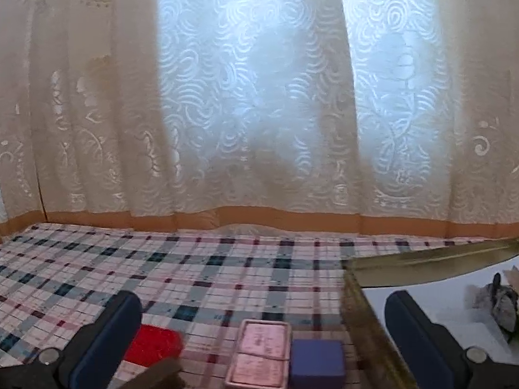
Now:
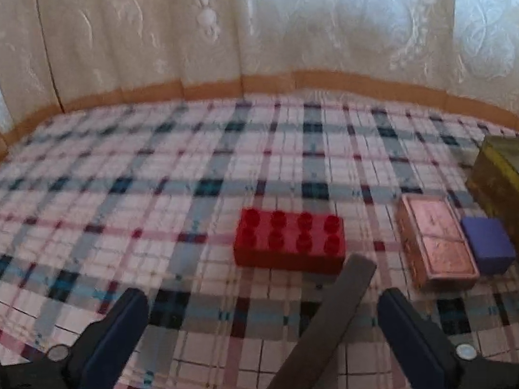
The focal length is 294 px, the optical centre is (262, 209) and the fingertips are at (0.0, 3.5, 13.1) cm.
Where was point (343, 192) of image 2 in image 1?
[207, 316]
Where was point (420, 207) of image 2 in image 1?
[253, 330]
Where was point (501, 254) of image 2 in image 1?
[327, 373]
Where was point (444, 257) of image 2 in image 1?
[251, 371]
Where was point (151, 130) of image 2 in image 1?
[99, 251]
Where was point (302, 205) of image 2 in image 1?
[168, 323]
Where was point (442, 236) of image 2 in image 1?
[261, 354]
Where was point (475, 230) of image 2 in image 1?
[303, 351]
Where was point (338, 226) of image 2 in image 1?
[182, 340]
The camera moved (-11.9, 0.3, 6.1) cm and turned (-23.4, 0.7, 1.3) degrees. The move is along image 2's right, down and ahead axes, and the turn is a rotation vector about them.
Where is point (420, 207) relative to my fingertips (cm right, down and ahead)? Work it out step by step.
Same point in image 1: (253, 330)
Lens distortion: too large to triangulate
Estimated depth ~ 18.4 cm
Right of the camera ~ 11.1 cm
Down from the camera ~ -0.2 cm
From the fingertips = (right, down, depth) - fingertips = (11.1, -0.2, 18.4) - (0.0, 3.5, 13.1) = (11.1, -3.7, 5.3) cm
Would closing now pinch that exact spot? no
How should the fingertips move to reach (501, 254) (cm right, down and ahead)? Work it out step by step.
Same point in image 1: (327, 373)
Lens distortion: too large to triangulate
Estimated depth ~ 14.6 cm
Right of the camera ~ 16.0 cm
Down from the camera ~ 3.0 cm
From the fingertips = (right, down, depth) - fingertips = (16.0, 3.0, 14.6) - (0.0, 3.5, 13.1) = (16.0, -0.5, 1.5) cm
Would closing now pinch that exact spot? no
